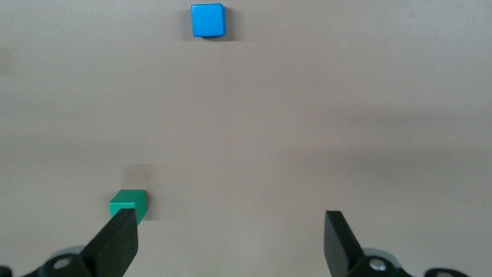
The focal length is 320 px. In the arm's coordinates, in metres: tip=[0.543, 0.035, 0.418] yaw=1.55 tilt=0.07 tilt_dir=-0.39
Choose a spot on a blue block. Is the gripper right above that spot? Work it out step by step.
Blue block: pixel (208, 17)
Going straight down, the gripper lands at: (252, 93)
Offset right in the picture ≈ -0.068 m
Offset up in the picture ≈ 0.130 m
Picture right, in the arm's axes = (cos(yaw), sin(yaw)) = (cos(1.55), sin(1.55)) = (0.021, 1.000)
Picture up, in the arm's axes = (-sin(yaw), cos(yaw)) = (-1.000, 0.021)
Move = offset right * picture right + offset up * picture up = -0.068 * (0.021, 1.000) + 0.130 * (-1.000, 0.021) = (-0.131, -0.065) m
New position = tip + move = (0.543, 0.035) + (-0.131, -0.065) = (0.412, -0.030) m
Length of the move = sqrt((-0.131)^2 + (-0.065)^2) = 0.146 m
Lined up (within 0.02 m)? 0.146 >= 0.02, so no
